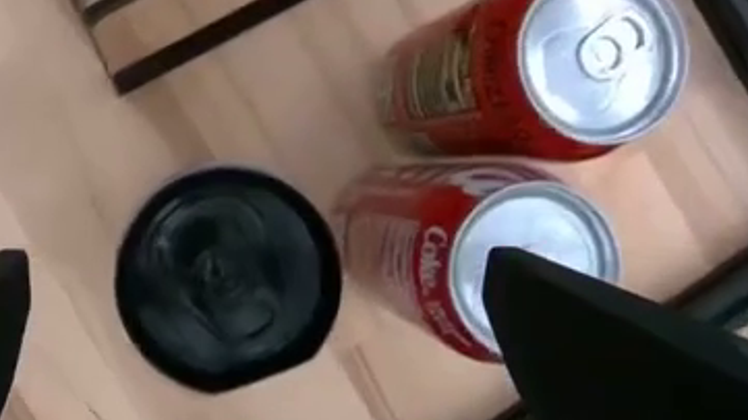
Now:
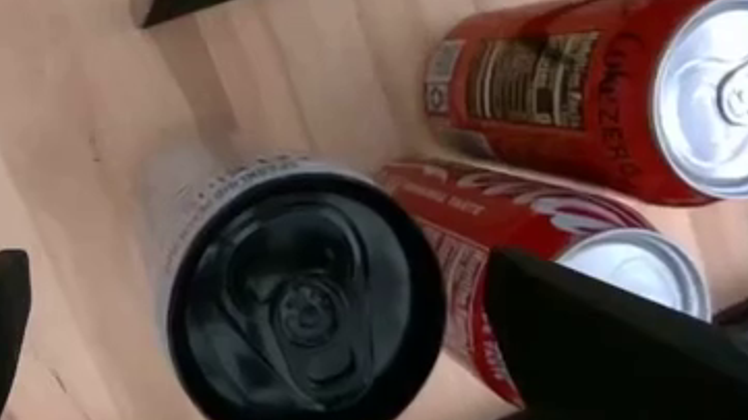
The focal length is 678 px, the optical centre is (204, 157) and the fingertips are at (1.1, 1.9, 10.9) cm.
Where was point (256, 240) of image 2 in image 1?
[178, 232]
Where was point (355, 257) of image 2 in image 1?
[261, 233]
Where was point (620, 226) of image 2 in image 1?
[520, 183]
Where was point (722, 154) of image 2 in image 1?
[595, 107]
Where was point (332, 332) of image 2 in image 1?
[249, 295]
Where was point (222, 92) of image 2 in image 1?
[200, 137]
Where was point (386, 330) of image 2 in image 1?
[298, 287]
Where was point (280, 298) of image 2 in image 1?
[204, 276]
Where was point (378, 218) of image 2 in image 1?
[277, 199]
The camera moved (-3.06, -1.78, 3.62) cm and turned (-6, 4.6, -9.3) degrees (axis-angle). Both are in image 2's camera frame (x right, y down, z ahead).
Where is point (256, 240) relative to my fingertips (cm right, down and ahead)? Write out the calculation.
Match in image 1: (178, 232)
Lens distortion: small
Without the rotation = (178, 232) rotated by (6, -4.6, 9.3) degrees = (118, 152)
Shift in x = 118 - 256 = -138 px
Pixels from centre = 118 - 204 = -86 px
Depth = (focal length * move right - pixels from centre * move ahead) / shift = (678 * (-3.06) - (-86) * 3.62) / (-138) = (-2074.68 - (-311.32)) / (-138) = -1763.36 / (-138) = 12.8 cm
Right of the camera = (x - centre x) * depth / focal length = (256 - 204) * 12.8 / 678 = 1.0 cm
Down from the camera = (y - centre y) * depth / focal length = (240 - 157) * 12.8 / 678 = 1.6 cm
From the fingertips = (right, down, depth) - fingertips = (1.0, 1.6, 12.8) - (1.1, 1.9, 10.9) = (-0.1, -0.3, 1.9) cm
If I closed now, would that point be between the fingertips? no
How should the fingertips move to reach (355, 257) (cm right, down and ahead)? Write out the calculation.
Match in image 1: (261, 233)
Lens distortion: small
Without the rotation = (261, 233) rotated by (6, -4.6, 9.3) degrees = (199, 166)
Shift in x = 199 - 355 = -156 px
Pixels from centre = 199 - 204 = -5 px
Depth = (focal length * move right - pixels from centre * move ahead) / shift = (678 * (-3.06) - (-5) * 3.62) / (-156) = (-2074.68 - (-18.1)) / (-156) = -2056.58 / (-156) = 13.2 cm
Right of the camera = (x - centre x) * depth / focal length = (355 - 204) * 13.2 / 678 = 2.9 cm
Down from the camera = (y - centre y) * depth / focal length = (257 - 157) * 13.2 / 678 = 1.9 cm
From the fingertips = (right, down, depth) - fingertips = (2.9, 1.9, 13.2) - (1.1, 1.9, 10.9) = (1.8, 0.0, 2.3) cm
If I closed now, would that point be between the fingertips? no
